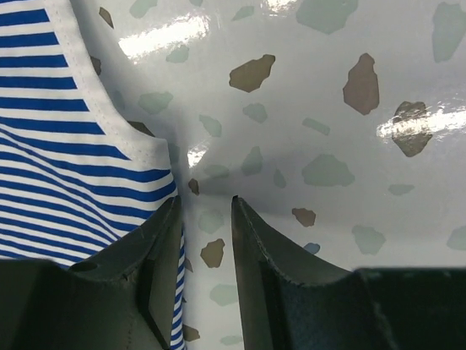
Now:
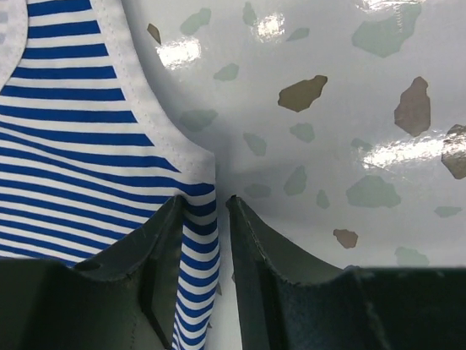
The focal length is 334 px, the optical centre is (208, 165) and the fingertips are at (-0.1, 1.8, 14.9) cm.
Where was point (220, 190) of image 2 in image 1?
[181, 172]
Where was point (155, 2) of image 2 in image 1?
out of view
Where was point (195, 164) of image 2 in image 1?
[144, 152]
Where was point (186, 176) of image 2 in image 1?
[136, 163]
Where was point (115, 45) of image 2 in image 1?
[63, 33]
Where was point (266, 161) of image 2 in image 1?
[222, 142]
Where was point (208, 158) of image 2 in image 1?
[157, 145]
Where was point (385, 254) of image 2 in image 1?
[343, 233]
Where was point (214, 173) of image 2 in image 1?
[167, 158]
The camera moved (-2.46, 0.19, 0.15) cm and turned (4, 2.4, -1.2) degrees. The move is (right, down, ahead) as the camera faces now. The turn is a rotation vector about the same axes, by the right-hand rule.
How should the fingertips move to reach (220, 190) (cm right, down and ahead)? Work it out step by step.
Same point in image 1: (181, 172)
Lens distortion: small
With the camera's turn undone = (181, 172) rotated by (-4, -2.4, 1.2) degrees = (166, 195)
Disparity in x = 166 - 220 = -54 px
Pixels from centre = 166 - 208 = -42 px
Depth = (focal length * move right - pixels from centre * move ahead) / disparity = (334 * (-2.46) - (-42) * 0.15) / (-54) = (-821.64 - (-6.3)) / (-54) = -815.34 / (-54) = 15.1 cm
Right of the camera = (x - centre x) * depth / focal length = (220 - 208) * 15.1 / 334 = 0.5 cm
Down from the camera = (y - centre y) * depth / focal length = (190 - 165) * 15.1 / 334 = 1.1 cm
From the fingertips = (right, down, depth) - fingertips = (0.5, 1.1, 15.1) - (-0.1, 1.8, 14.9) = (0.6, -0.7, 0.2) cm
Is that point where the fingertips would close? maybe
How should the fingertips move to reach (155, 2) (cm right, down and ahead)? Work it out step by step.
Same point in image 1: out of view, so can't triangulate
Depth ≈ 13.3 cm
Right of the camera = (x - centre x) * depth / focal length = (155 - 208) * 13.3 / 334 = -2.1 cm
Down from the camera = (y - centre y) * depth / focal length = (2 - 165) * 13.3 / 334 = -6.5 cm
From the fingertips = (right, down, depth) - fingertips = (-2.1, -6.5, 13.3) - (-0.1, 1.8, 14.9) = (-2.0, -8.3, -1.6) cm
Is that point where the fingertips would close? no
